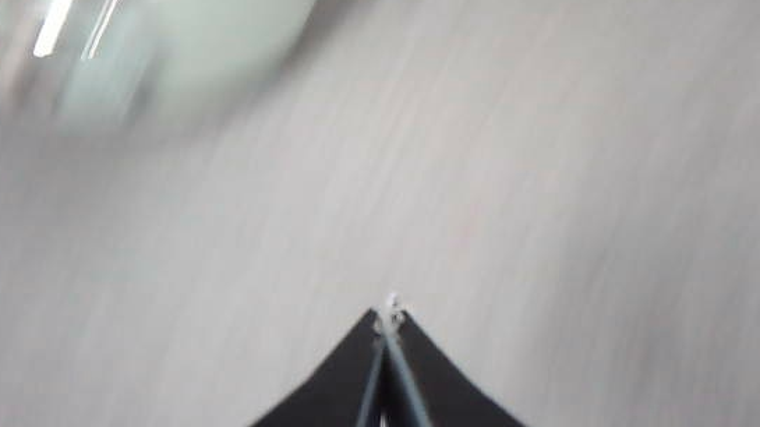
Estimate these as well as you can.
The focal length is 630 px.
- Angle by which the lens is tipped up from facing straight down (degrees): 24°
